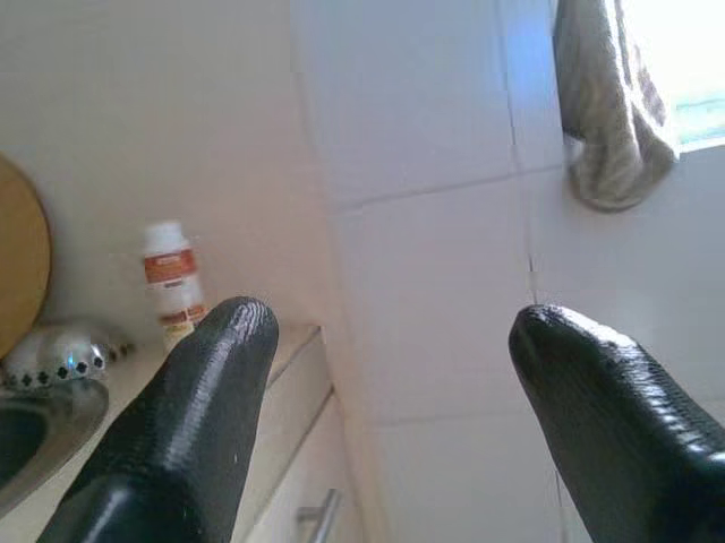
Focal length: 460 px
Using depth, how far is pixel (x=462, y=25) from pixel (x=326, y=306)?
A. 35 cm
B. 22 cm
A
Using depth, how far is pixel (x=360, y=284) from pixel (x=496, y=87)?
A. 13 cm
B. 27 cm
B
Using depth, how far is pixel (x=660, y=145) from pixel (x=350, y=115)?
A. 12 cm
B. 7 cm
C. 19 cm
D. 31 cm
D
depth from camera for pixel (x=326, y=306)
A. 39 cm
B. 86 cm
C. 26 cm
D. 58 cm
D
